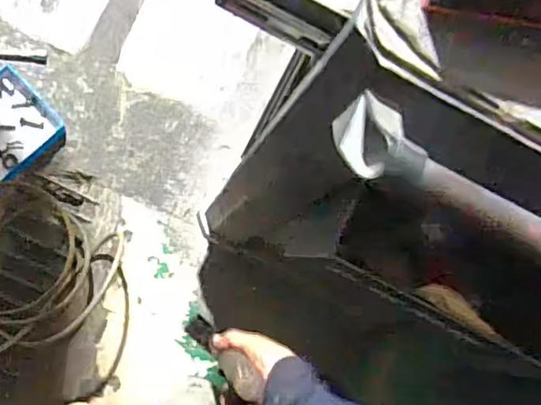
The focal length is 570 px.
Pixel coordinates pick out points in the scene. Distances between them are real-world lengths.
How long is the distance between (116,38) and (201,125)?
0.32 meters

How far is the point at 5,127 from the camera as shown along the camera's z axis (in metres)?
1.40

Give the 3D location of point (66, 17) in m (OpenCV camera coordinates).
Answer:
(-0.556, -0.496, 1.528)

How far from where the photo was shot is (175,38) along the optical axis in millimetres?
1568

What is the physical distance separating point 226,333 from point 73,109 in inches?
38.39

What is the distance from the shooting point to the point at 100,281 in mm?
1400

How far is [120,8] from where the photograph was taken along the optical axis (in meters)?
1.55

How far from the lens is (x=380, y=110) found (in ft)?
1.52

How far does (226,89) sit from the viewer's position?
1.58m

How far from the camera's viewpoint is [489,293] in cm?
74.0

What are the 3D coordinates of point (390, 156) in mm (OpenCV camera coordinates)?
(79, -29, 422)

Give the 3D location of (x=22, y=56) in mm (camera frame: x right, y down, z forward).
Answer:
(-662, -388, 1473)

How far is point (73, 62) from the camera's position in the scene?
4.918 ft

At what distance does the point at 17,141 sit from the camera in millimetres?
1389
